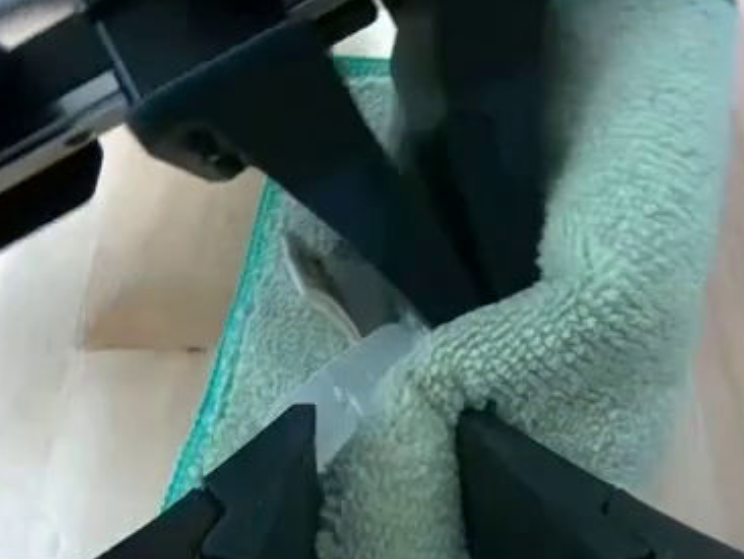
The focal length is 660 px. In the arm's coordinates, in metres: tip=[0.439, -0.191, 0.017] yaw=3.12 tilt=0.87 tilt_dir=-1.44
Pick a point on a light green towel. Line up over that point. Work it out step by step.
Light green towel: at (572, 352)
Where the gripper would land: (383, 433)
Error right in the picture ≈ 0.031 m
Error up in the picture ≈ 0.010 m
Picture right, in the arm's axes = (cos(yaw), sin(yaw)) = (cos(3.12), sin(3.12)) = (-1.000, 0.022)
Picture up, in the arm's axes = (-sin(yaw), cos(yaw)) = (-0.022, -1.000)
Move = error right · picture right + error up · picture up = 0.031 · (-1.000, 0.022) + 0.010 · (-0.022, -1.000) = (-0.031, -0.009) m
New position = tip + move = (0.439, -0.191) + (-0.031, -0.009) = (0.408, -0.200) m
Length of the move = √((-0.031)² + (-0.009)²) = 0.032 m
Lined up before moving (within 0.02 m)? 0.032 ≥ 0.02, so no
